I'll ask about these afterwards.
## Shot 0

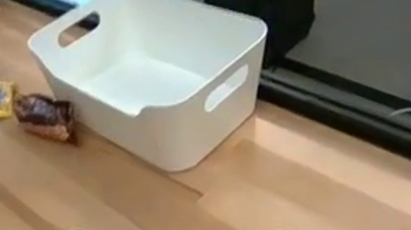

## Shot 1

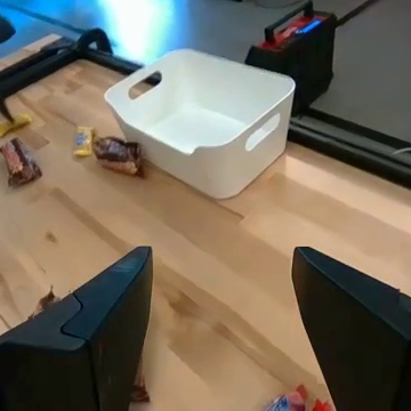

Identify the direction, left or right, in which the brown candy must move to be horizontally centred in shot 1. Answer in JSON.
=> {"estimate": "right"}
